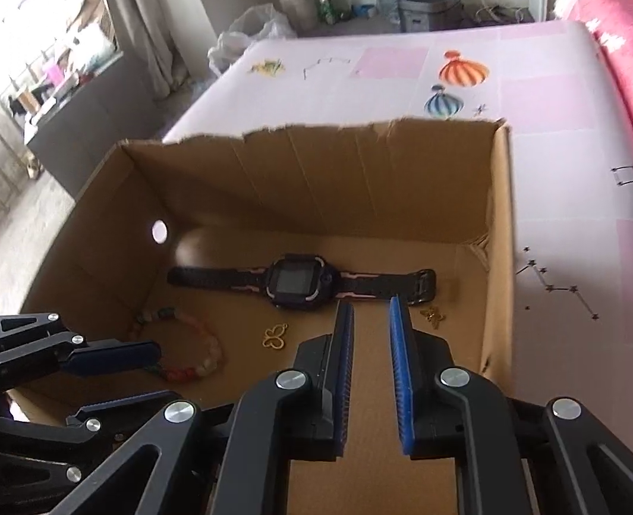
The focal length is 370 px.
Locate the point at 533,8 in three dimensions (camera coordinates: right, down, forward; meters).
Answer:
(0.974, -1.149, 1.173)

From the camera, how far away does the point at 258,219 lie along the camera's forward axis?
0.964 feet

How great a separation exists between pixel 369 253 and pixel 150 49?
1.717 m

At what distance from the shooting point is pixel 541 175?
24.9 centimetres

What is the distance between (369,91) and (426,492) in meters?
0.391

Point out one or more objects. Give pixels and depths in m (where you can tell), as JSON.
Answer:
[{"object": "gold butterfly charm", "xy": [274, 336], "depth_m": 0.254}, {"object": "pale pink sheet", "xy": [403, 65], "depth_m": 0.402}, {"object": "bead bracelet", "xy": [194, 351]}, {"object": "black watch", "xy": [300, 283], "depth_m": 0.255}, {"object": "open cardboard box", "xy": [501, 245]}]

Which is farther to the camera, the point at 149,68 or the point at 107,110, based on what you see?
the point at 149,68

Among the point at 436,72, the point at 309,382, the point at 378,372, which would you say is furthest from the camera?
the point at 436,72

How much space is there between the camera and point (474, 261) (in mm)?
237

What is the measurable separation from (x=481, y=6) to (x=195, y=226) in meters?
1.750

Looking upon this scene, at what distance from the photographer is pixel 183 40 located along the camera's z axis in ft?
4.818

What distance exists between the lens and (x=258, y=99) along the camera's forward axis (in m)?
0.444

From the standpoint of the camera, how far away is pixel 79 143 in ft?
3.992

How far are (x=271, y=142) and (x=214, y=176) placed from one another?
0.067 meters

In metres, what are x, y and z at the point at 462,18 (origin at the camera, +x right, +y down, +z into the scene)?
(0.611, -1.040, 1.248)

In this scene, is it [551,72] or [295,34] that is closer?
[551,72]

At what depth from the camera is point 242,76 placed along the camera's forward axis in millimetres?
500

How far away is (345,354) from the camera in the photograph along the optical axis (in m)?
0.091
